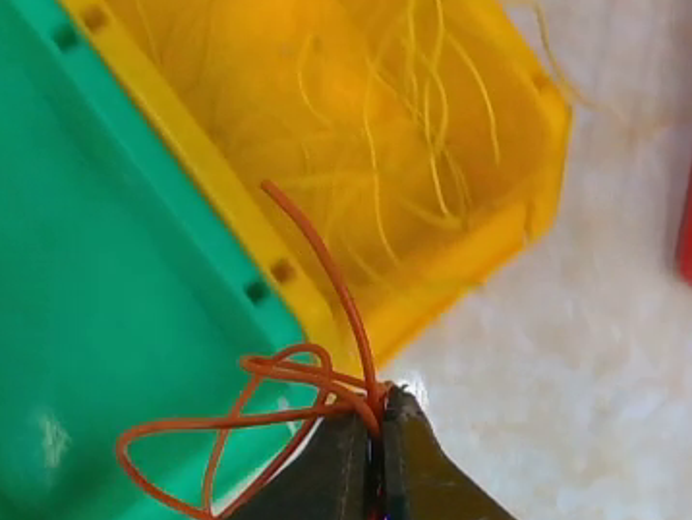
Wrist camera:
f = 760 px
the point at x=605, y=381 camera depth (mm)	350
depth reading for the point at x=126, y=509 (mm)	245
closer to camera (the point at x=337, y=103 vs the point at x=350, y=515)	point at x=350, y=515
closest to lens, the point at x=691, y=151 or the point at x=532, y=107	point at x=532, y=107
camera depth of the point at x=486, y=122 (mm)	284
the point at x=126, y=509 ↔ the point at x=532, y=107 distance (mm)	192
